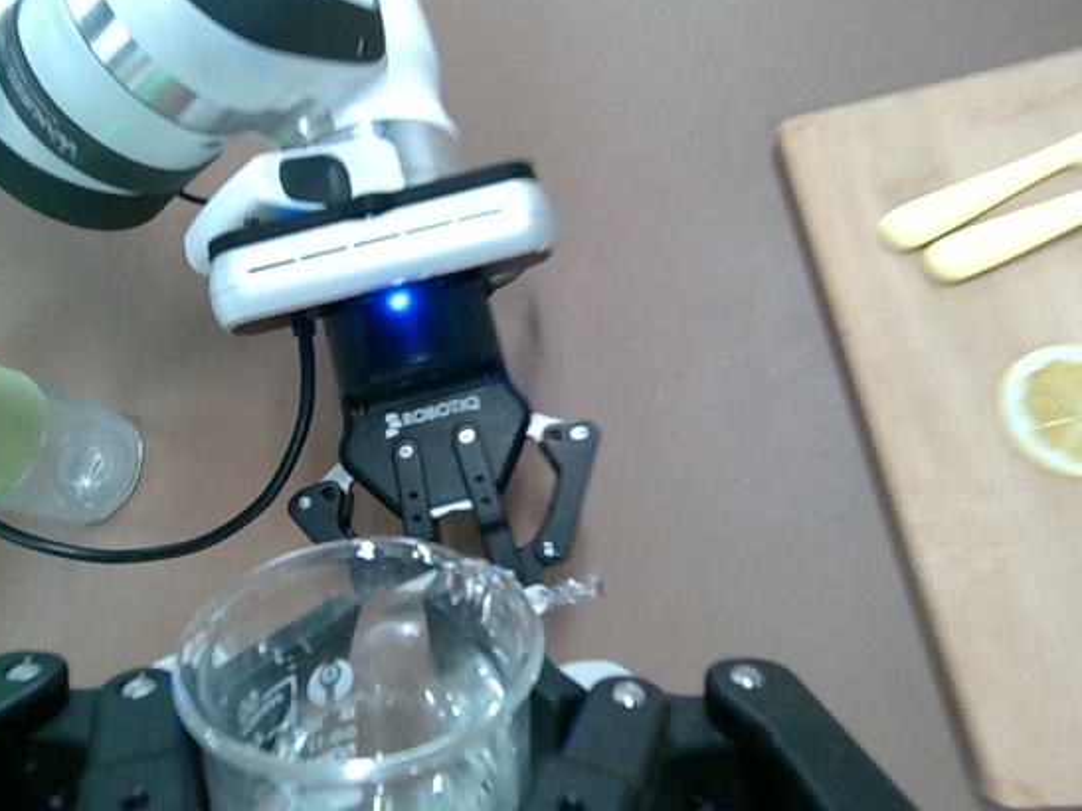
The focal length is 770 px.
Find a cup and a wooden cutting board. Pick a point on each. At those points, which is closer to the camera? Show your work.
Cup: at (359, 673), depth ≈ 13.0 cm
Wooden cutting board: at (988, 519), depth ≈ 32.6 cm
Comparison: 13.0 < 32.6
Answer: cup
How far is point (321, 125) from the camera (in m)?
0.325
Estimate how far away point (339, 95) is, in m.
0.321
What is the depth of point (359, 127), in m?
0.322
